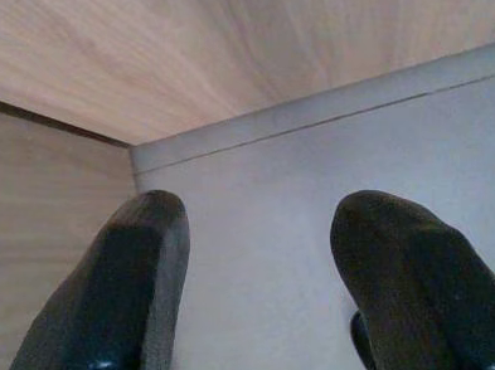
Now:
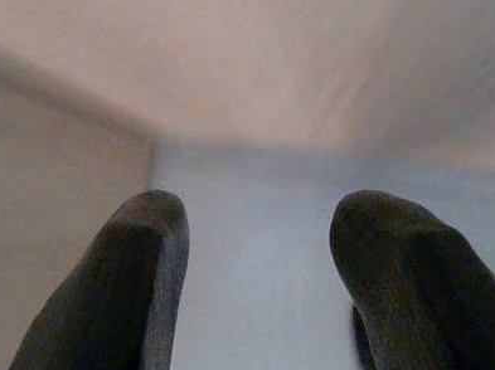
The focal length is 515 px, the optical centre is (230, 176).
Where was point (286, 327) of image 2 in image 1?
[315, 282]
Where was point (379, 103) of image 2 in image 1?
[276, 7]
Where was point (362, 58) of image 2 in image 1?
out of view
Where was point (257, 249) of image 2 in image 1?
[262, 220]
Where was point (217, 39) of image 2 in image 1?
out of view
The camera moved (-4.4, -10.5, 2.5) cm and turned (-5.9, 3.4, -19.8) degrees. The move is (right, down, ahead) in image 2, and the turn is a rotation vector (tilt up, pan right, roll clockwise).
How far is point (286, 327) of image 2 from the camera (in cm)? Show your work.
In image 1: (315, 282)
Lens distortion: small
Corrected for the turn = (315, 282) rotated by (5.9, -3.4, 19.8) degrees = (252, 245)
Shift in y = 245 − 327 = -82 px
Pixels from centre = 245 − 176 = 69 px
Depth = (focal length × move down − pixels from centre × move ahead) ÷ shift = (515 × (-10.5) − 69 × 2.5) ÷ (-82) = (-5407.5 − 172.5) ÷ (-82) = -5580 ÷ (-82) = 68.0 cm
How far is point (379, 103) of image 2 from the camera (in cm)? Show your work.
In image 1: (276, 7)
Lens distortion: small
Corrected for the turn = (276, 7) rotated by (5.9, -3.4, 19.8) degrees = (312, -30)
Shift in y = -30 − 103 = -133 px
Pixels from centre = -30 − 176 = -206 px
Depth = (focal length × move down − pixels from centre × move ahead) ÷ shift = (515 × (-10.5) − (-206) × 2.5) ÷ (-133) = (-5407.5 − (-515)) ÷ (-133) = -4892.5 ÷ (-133) = 36.8 cm
